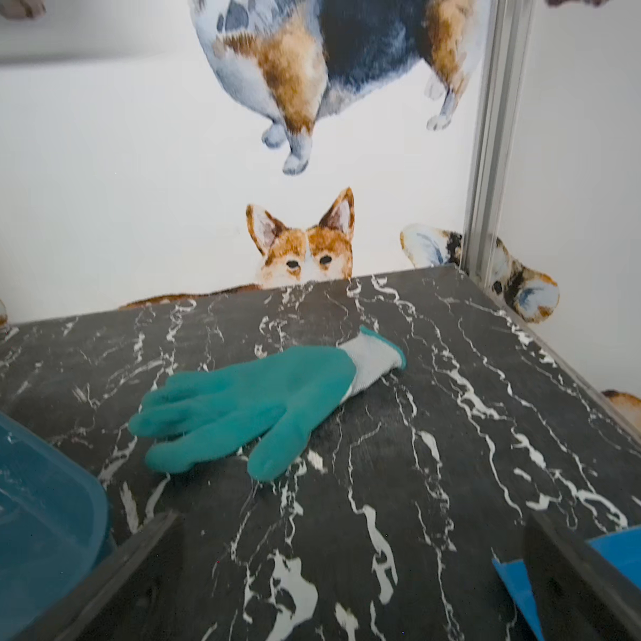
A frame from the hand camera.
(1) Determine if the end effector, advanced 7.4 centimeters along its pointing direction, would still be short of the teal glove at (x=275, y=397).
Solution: Yep.
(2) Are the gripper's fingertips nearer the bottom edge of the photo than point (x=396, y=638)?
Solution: Nope.
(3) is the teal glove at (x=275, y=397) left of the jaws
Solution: Yep.
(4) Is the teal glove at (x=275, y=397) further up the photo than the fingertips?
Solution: Yep.
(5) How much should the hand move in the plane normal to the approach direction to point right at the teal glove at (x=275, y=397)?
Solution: 6.7 centimeters to the left, then 9.3 centimeters down.
